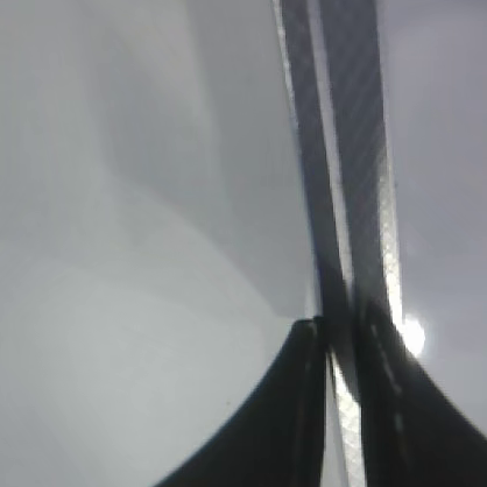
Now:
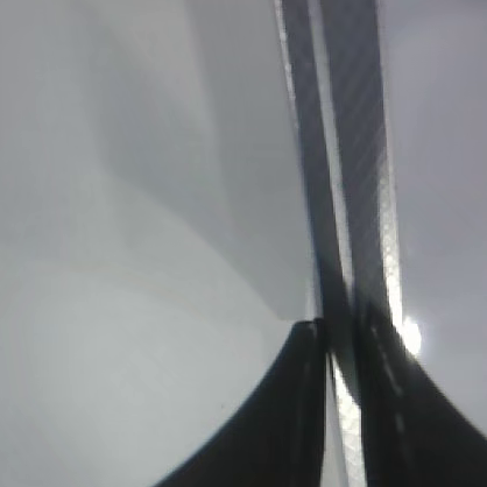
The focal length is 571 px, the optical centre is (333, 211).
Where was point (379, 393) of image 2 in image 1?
on the gripper
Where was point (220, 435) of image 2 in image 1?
on the gripper
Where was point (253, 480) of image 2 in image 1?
on the gripper
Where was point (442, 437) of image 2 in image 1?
on the gripper
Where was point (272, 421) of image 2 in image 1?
on the gripper
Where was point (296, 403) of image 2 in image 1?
on the gripper
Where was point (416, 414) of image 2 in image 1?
on the gripper
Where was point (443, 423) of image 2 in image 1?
on the gripper
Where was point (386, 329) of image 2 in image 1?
on the gripper
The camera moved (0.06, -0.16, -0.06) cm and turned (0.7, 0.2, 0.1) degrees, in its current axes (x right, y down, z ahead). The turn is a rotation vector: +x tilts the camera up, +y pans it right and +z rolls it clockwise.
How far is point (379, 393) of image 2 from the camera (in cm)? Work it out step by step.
In image 1: it moves with the camera, so can't triangulate
Depth by eye ≈ 8.9 cm
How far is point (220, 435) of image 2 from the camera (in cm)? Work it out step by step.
In image 1: it moves with the camera, so can't triangulate
Depth by eye ≈ 7.8 cm
